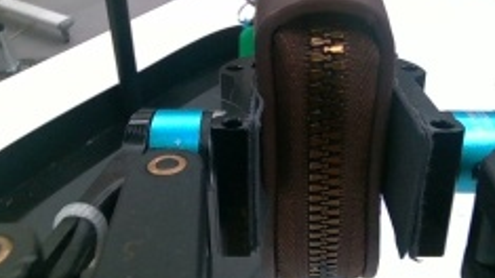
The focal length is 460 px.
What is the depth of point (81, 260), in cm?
6.3
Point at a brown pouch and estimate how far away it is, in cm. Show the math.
Location: (325, 53)
Edges: (260, 91), (390, 91)
Apparent size = 390 - 260 = 130 px
Physical size ≈ 2.4 cm
Depth = focal length * physical size / apparent size = 460 * 2.4 / 130 = 8.5 cm
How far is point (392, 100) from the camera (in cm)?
9.0
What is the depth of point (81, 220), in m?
0.068
